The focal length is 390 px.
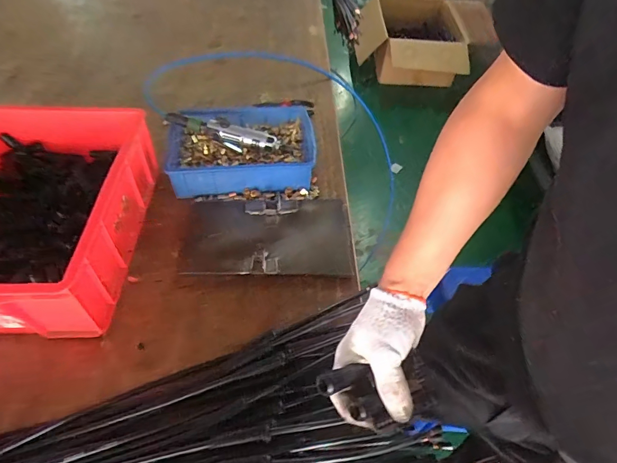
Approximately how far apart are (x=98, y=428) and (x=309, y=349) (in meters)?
0.288

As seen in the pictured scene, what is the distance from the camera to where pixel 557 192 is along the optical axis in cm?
30.7

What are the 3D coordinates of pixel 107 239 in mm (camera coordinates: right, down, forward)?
(-313, 13, 612)

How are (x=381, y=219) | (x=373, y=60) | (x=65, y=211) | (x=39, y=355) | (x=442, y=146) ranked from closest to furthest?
(x=442, y=146)
(x=39, y=355)
(x=65, y=211)
(x=381, y=219)
(x=373, y=60)

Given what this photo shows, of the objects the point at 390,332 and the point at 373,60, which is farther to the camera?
the point at 373,60

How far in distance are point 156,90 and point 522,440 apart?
106.4 cm

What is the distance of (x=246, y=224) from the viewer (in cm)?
74.2

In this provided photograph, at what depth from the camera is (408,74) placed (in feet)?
7.856

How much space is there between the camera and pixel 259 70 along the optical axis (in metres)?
1.073

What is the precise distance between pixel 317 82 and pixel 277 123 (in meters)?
0.330

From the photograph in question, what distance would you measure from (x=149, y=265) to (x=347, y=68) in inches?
89.00

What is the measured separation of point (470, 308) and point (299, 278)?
0.904 feet

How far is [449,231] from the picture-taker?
1.388 feet

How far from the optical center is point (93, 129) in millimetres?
761

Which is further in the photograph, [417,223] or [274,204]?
[274,204]

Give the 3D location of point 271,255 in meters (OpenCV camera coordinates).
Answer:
(-0.066, 0.043, 0.700)

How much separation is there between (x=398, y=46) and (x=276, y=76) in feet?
4.741

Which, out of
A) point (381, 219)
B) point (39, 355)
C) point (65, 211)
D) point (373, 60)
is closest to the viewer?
point (39, 355)

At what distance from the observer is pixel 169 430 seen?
0.493 meters

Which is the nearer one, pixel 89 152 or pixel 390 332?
pixel 390 332

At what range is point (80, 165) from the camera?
79.7 cm

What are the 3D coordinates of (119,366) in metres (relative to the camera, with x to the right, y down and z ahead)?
(-0.281, 0.200, 0.584)

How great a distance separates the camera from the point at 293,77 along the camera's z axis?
110.6 cm
